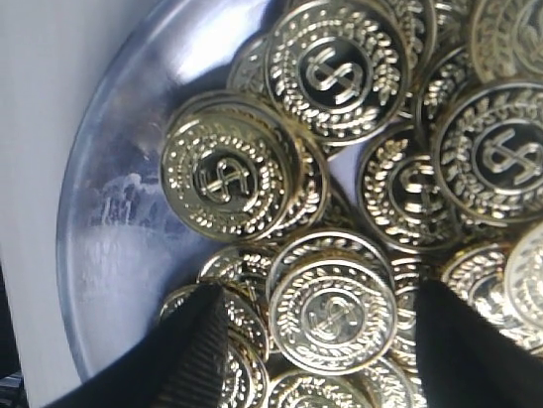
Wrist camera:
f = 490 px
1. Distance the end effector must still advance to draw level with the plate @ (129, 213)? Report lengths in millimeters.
23mm forward.
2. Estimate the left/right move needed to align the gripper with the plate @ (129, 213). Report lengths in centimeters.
Estimate: 5.2cm left.
